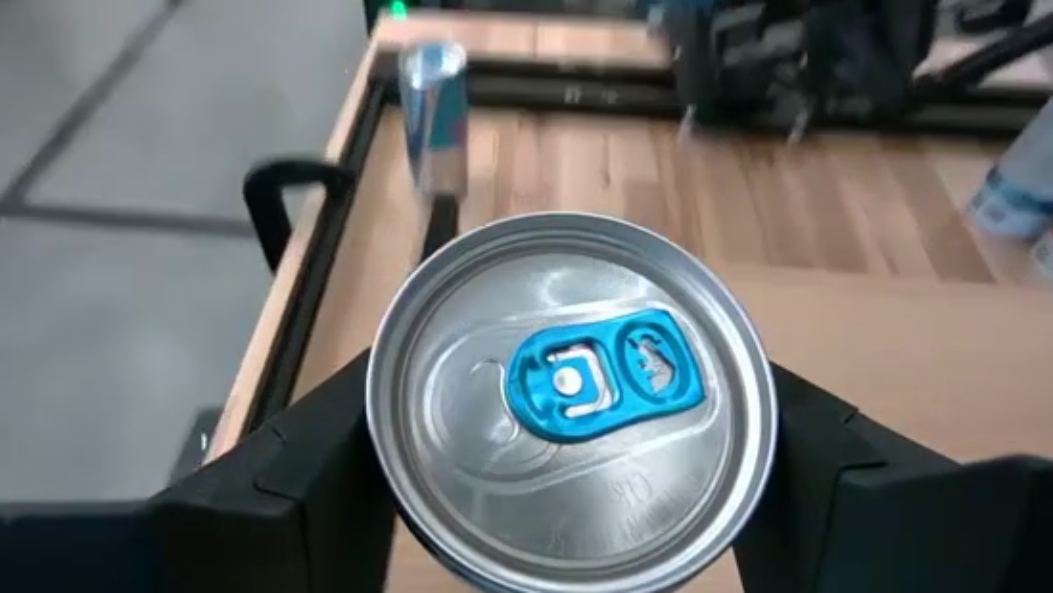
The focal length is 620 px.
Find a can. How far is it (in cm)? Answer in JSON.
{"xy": [574, 396], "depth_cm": 8.3}
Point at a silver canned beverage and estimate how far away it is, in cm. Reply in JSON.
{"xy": [1034, 179], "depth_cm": 48.4}
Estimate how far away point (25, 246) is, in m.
1.701
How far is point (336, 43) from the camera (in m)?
2.392
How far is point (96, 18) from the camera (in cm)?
255.2
